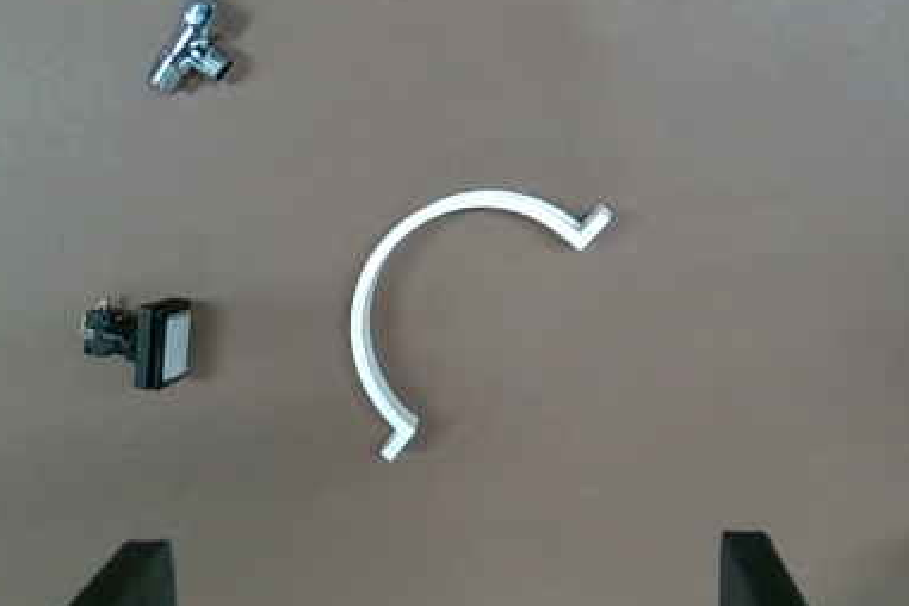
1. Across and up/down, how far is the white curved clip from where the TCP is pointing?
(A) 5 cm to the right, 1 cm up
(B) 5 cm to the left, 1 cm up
A
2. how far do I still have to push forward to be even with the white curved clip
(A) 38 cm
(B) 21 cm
A
